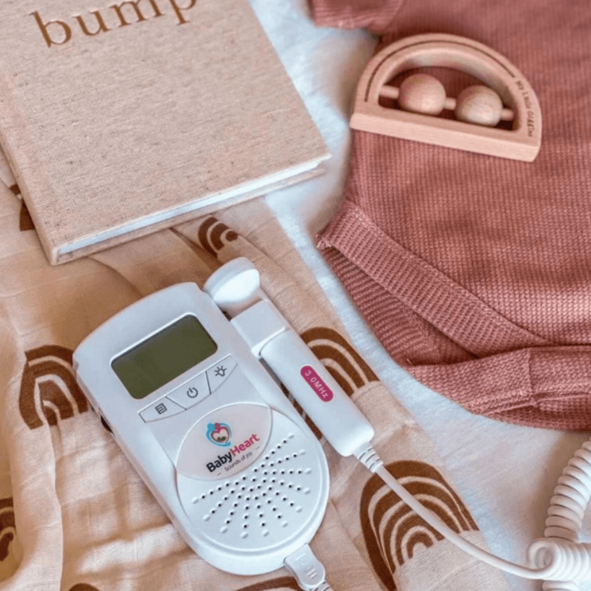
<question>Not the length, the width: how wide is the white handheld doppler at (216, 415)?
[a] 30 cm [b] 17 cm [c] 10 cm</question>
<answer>c</answer>
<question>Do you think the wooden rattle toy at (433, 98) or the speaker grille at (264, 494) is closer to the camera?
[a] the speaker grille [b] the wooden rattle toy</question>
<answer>a</answer>
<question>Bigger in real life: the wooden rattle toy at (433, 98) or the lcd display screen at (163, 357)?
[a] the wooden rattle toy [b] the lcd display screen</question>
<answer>a</answer>
